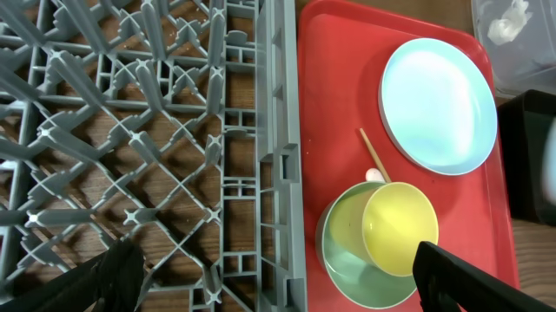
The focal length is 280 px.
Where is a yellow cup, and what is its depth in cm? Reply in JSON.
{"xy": [383, 219], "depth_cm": 24.9}
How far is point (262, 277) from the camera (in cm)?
26.6
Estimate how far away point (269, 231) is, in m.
0.28
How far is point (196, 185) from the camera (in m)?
0.28
